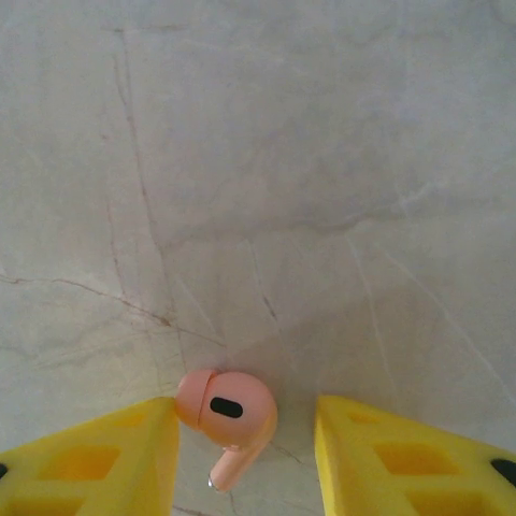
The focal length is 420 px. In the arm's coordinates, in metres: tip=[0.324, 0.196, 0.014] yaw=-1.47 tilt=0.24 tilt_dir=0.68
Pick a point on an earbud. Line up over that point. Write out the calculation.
Earbud: pixel (227, 405)
Where the gripper would land: (244, 418)
Offset right in the image ≈ -0.003 m
Offset up in the image ≈ 0.005 m
Image right, in the arm's axes = (cos(yaw), sin(yaw)) = (cos(-1.47), sin(-1.47)) = (0.101, -0.995)
Image up, in the arm's axes = (-sin(yaw), cos(yaw)) = (0.995, 0.101)
Move = offset right * image right + offset up * image up = -0.003 * (0.101, -0.995) + 0.005 * (0.995, 0.101) = (0.005, 0.003) m
Goal = tip + move = (0.324, 0.196) + (0.005, 0.003) = (0.329, 0.199) m
Length of the move = sqrt(0.005^2 + 0.003^2) = 0.006 m
Already lined up (within 0.02 m)? 0.006 < 0.02, so yes
